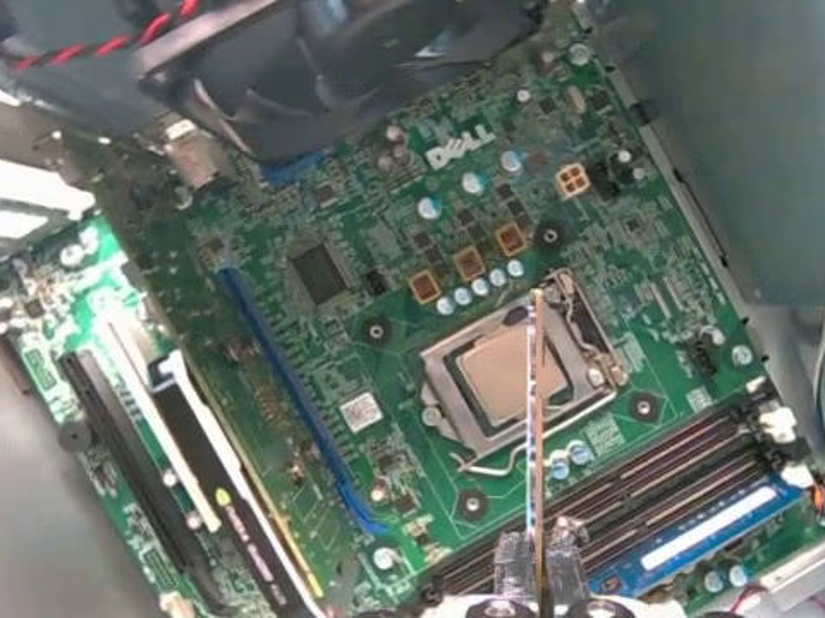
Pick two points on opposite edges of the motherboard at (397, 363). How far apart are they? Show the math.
Actual size ~ 24.3 cm
Edge pixels: (90, 436), (722, 286)
Apparent size = sqrt((722 - 90)**2 + (436 - 286)**2) = 650 px
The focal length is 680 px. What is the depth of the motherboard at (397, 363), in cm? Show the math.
Distance from the camera = focal length * actual size / apparent size = 680 * 24.3 / 650 = 25.4 cm
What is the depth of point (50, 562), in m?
0.220
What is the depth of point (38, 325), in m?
0.250
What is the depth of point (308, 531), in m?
0.197
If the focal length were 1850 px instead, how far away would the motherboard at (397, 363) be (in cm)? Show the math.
Distance from the camera = focal length * actual size / apparent size = 1850 * 24.3 / 650 = 69.2 cm
